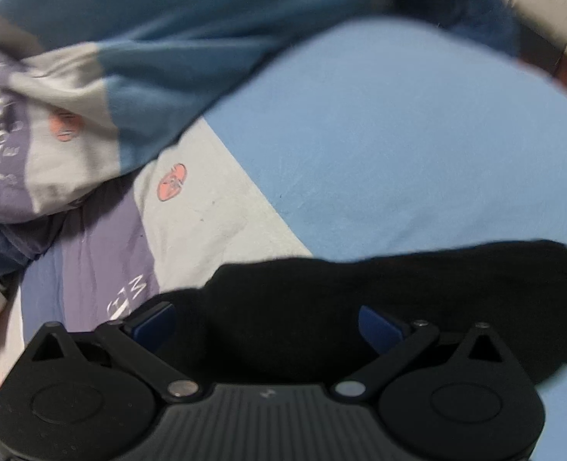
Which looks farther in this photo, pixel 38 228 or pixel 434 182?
pixel 38 228

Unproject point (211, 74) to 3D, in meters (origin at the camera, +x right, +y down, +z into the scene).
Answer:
(-0.079, -0.175, 0.280)

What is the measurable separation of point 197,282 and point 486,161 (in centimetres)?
27.0

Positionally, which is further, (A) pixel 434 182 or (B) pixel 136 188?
(B) pixel 136 188

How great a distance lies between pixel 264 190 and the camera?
0.25 metres

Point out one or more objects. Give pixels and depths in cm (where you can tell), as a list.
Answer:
- black garment (355, 292)
- light blue bed sheet (394, 146): 22.4 cm

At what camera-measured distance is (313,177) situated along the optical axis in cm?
23.9

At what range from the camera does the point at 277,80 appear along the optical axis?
0.968 ft

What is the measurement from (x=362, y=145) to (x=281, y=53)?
181mm

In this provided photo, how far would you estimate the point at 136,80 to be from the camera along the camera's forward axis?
0.24 metres

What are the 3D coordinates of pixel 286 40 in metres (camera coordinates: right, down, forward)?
(0.007, -0.238, 0.303)

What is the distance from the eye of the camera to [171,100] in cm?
27.5

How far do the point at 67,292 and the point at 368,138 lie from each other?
39.3 cm

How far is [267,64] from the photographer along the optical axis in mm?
310

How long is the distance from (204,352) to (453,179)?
225 millimetres

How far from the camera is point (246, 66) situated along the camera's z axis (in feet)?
0.97

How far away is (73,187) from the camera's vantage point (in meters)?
0.26
